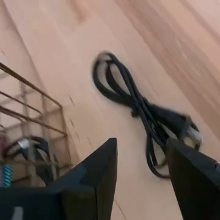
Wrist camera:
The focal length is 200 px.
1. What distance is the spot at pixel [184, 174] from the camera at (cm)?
8.1 cm
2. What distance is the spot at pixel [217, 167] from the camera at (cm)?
6.9 cm
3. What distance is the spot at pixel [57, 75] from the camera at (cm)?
22.4 cm
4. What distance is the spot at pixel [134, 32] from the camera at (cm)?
19.9 cm
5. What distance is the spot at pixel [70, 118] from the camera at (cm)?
20.5 cm
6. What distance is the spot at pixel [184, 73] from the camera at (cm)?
17.1 cm
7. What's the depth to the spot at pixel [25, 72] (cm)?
24.3 cm
